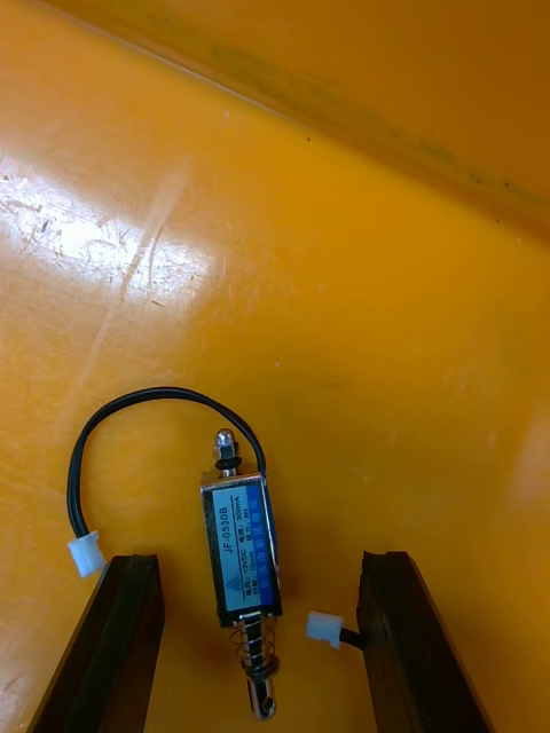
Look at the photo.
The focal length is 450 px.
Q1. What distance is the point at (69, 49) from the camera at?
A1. 0.11 m

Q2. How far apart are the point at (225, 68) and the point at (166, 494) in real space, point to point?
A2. 0.10 m

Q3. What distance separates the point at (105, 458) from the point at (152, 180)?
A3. 0.07 m

